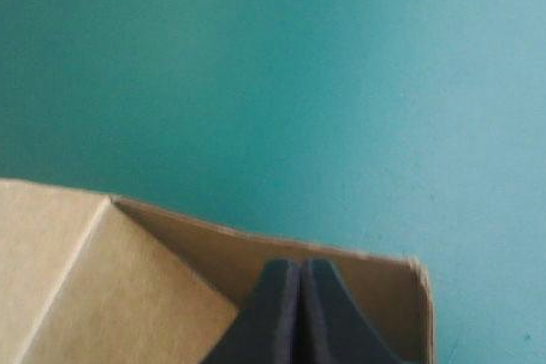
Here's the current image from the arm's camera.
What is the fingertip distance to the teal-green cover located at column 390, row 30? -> Approx. 30.6 centimeters
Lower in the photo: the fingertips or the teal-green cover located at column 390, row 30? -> The fingertips
